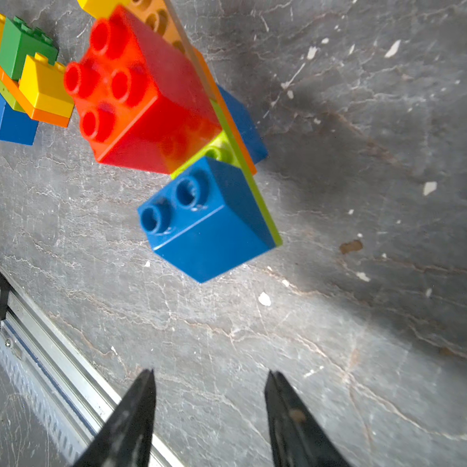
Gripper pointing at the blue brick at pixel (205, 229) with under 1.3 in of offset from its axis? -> No.
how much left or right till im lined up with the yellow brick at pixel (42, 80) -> Left 5.7 in.
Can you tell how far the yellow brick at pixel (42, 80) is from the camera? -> 8.6 in.
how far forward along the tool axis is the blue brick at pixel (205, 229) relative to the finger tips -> 0.4 in.
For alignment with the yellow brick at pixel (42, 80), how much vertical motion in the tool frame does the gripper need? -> Up 3.8 in.
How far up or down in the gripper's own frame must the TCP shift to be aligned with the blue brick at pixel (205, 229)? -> Up 2.1 in.
